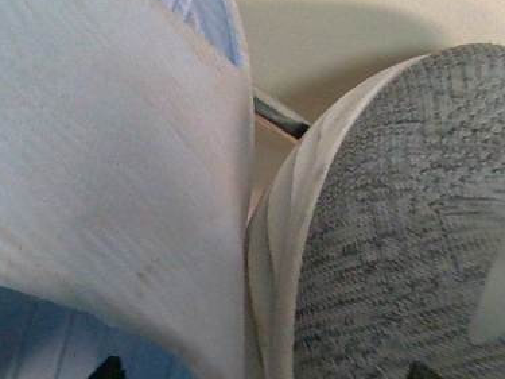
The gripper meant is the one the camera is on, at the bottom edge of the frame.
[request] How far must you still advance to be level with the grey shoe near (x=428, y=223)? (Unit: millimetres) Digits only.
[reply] 34
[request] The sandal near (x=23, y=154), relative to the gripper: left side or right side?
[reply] left
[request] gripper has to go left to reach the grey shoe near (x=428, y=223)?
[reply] no
